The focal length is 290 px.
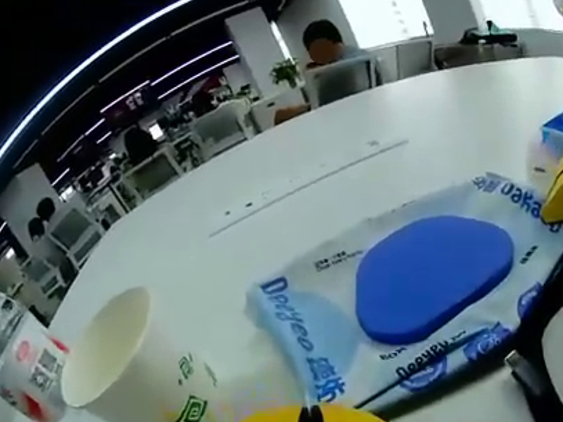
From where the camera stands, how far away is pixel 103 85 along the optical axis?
3997 millimetres

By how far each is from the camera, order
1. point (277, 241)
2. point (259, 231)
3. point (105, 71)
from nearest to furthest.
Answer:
1. point (277, 241)
2. point (259, 231)
3. point (105, 71)

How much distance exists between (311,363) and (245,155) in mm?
636

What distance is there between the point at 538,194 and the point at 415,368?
0.160 meters

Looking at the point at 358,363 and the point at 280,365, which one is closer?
the point at 358,363

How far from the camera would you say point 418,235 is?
181 millimetres

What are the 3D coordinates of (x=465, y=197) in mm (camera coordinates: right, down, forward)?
(141, -16, 195)

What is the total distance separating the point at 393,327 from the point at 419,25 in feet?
11.774

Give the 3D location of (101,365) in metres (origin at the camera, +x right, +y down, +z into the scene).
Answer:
(-0.095, 0.071, 0.112)

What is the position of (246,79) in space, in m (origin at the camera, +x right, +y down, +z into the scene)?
(-0.687, -2.436, 4.986)

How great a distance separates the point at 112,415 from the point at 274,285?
0.132m

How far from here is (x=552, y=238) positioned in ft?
0.401

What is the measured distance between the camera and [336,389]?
112mm

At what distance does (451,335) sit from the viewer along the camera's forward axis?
11.2cm

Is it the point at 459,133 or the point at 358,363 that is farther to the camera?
the point at 459,133

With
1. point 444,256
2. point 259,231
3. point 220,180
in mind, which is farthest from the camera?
point 220,180

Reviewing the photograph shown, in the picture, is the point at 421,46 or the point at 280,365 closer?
the point at 280,365

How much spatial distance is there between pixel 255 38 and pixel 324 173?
5285mm

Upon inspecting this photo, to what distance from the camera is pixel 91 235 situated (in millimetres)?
2510

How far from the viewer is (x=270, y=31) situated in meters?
4.566

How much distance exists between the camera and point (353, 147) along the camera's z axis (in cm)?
44.2

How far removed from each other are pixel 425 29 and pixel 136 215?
130.50 inches

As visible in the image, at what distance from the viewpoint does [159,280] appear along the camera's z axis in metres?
0.338
